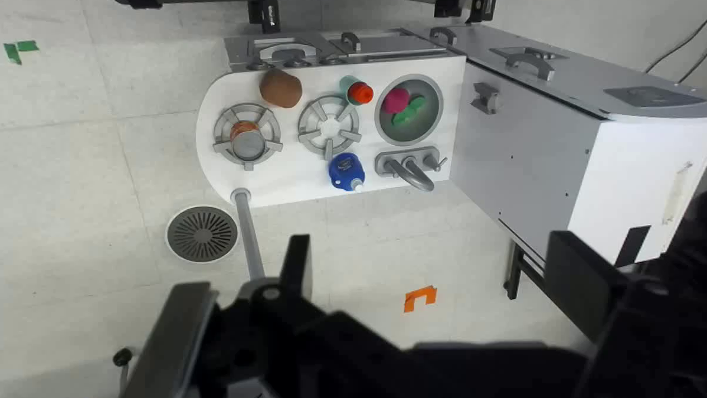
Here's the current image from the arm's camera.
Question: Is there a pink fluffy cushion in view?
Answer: no

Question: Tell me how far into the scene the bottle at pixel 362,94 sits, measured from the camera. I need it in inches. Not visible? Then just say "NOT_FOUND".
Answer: 34.4 inches

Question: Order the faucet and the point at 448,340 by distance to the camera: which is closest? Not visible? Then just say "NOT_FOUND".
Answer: the faucet

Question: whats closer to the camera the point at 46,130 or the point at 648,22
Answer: the point at 46,130

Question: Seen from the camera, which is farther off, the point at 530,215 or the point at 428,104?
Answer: the point at 428,104

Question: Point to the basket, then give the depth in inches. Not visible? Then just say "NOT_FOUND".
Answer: NOT_FOUND

